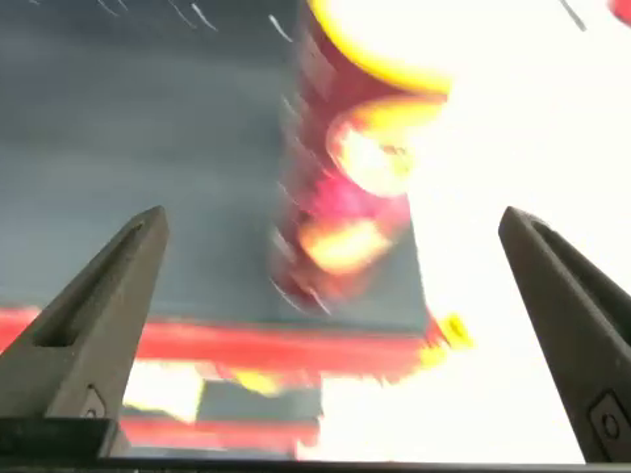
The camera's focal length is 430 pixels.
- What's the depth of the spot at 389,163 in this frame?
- 0.177 m
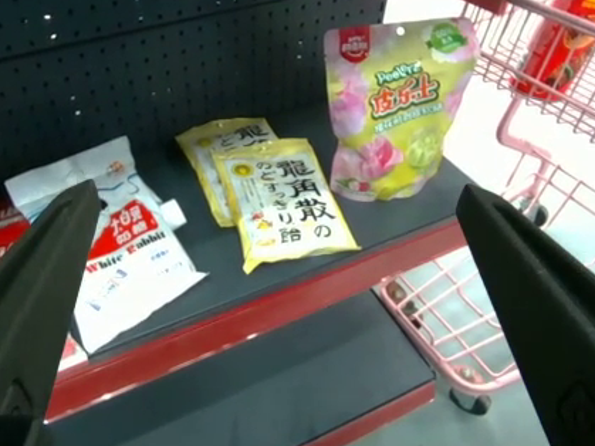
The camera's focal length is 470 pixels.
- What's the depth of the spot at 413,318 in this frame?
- 0.925 m
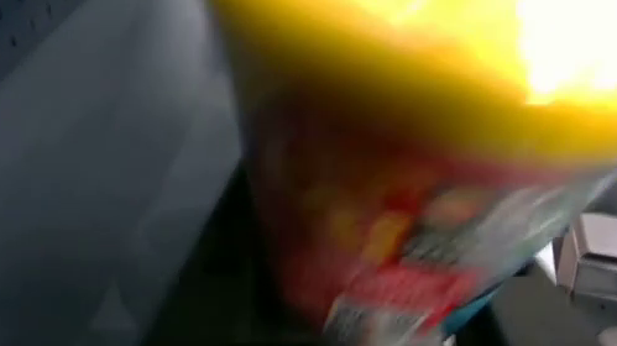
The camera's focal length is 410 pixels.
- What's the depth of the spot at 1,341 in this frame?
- 0.197 m
